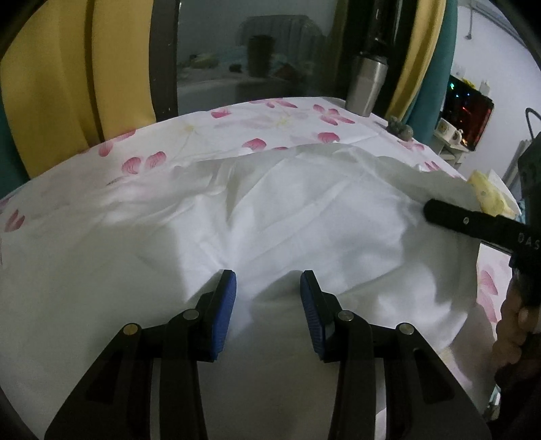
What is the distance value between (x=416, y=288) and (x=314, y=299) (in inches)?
3.25

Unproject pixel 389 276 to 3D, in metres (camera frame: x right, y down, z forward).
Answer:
(0.081, 0.036, 0.119)

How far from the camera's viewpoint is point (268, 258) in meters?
0.12

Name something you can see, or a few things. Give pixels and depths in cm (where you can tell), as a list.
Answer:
- large white garment (304,210): 14.0 cm
- pink-flowered cloth (271,129): 29.1 cm
- small grey-green figurine (401,129): 35.0 cm
- steel tumbler (367,86): 35.9 cm
- yellow packet (490,196)

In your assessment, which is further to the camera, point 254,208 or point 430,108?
point 430,108

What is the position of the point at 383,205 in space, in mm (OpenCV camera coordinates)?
(94, -14, 152)

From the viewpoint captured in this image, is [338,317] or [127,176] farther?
[127,176]

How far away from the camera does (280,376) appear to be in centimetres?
8.4

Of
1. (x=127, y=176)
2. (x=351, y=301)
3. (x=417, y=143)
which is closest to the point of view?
(x=351, y=301)

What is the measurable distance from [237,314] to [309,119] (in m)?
0.34

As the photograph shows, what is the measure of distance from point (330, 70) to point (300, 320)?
107.3 cm

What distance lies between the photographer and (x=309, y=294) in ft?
0.31

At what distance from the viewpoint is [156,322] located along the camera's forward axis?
94 millimetres

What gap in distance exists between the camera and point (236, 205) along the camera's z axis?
136 mm

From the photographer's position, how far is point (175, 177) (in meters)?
0.20

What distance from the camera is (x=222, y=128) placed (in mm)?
282

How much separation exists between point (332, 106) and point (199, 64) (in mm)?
367

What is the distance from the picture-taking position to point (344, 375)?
0.154 feet
